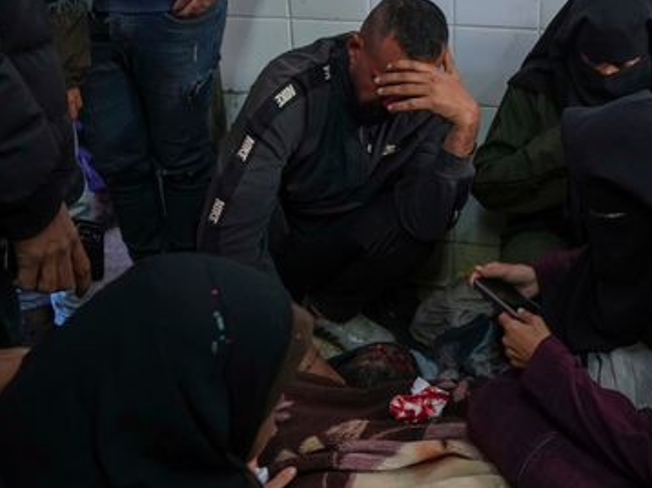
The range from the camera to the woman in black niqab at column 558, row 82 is two hundred sixty-three centimetres.
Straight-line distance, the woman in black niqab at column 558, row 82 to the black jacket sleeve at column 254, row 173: seventy-six centimetres.
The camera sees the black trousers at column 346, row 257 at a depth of two hundred sixty centimetres.
